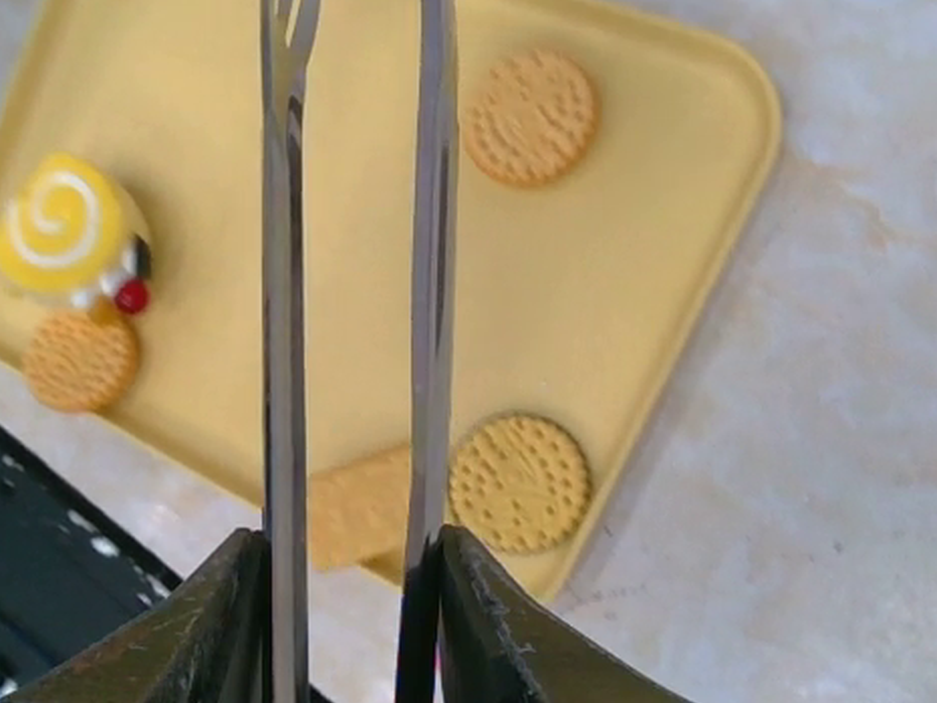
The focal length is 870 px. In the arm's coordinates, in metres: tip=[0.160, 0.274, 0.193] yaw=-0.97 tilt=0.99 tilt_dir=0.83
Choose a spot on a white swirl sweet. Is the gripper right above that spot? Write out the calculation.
White swirl sweet: at (59, 184)
Going straight down, the gripper lands at: (518, 517)
Offset right in the image ≈ -0.173 m
Offset up in the image ≈ 0.128 m
Image right, in the arm's axes = (cos(yaw), sin(yaw)) = (cos(-0.97), sin(-0.97)) = (0.565, -0.825)
Image up, in the arm's axes = (-sin(yaw), cos(yaw)) = (0.825, 0.565)
Move = offset right × image right + offset up × image up = -0.173 × (0.565, -0.825) + 0.128 × (0.825, 0.565) = (0.008, 0.215) m
Goal = tip + move = (0.160, 0.274) + (0.008, 0.215) = (0.168, 0.489) m
Length of the move = √(0.008² + 0.215²) = 0.215 m
Lined up (within 0.02 m)? 0.215 ≥ 0.02, so no
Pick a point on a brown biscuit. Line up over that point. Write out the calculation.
Brown biscuit: at (534, 115)
Going straight down, the gripper lands at: (518, 517)
Offset right in the image ≈ 0.009 m
Offset up in the image ≈ 0.142 m
Image right, in the arm's axes = (cos(yaw), sin(yaw)) = (cos(-0.97), sin(-0.97)) = (0.565, -0.825)
Image up, in the arm's axes = (-sin(yaw), cos(yaw)) = (0.825, 0.565)
Move = offset right × image right + offset up × image up = 0.009 × (0.565, -0.825) + 0.142 × (0.825, 0.565) = (0.122, 0.073) m
Goal = tip + move = (0.160, 0.274) + (0.122, 0.073) = (0.282, 0.347) m
Length of the move = √(0.122² + 0.073²) = 0.142 m
Lined up already (within 0.02 m)? 0.142 ≥ 0.02, so no
